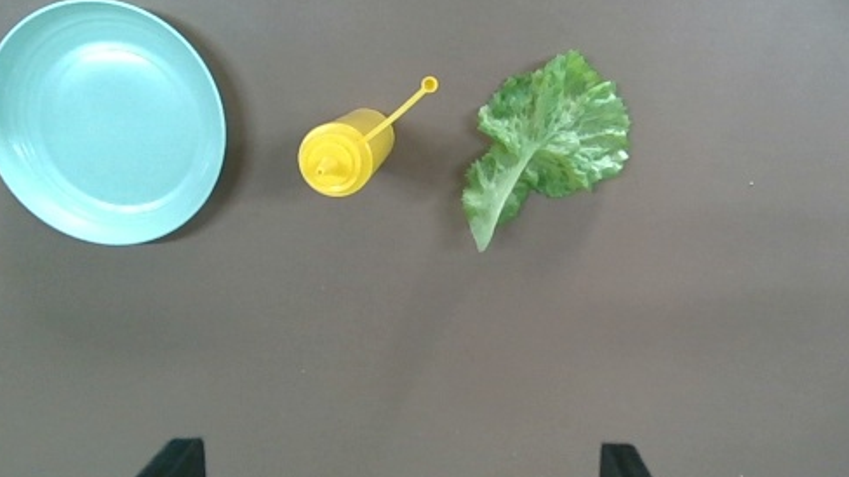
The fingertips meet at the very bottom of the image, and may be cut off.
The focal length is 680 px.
Compute the lateral displacement of the green lettuce leaf from the center of the fingertips. Roughly is fine.
10 cm right, more or less.
How far to go forward till I'm level with the green lettuce leaf? Roughly is fine.
About 40 cm.
L/R offset to the yellow squeeze bottle from the tips? Roughly is fine.
6 cm left, roughly.
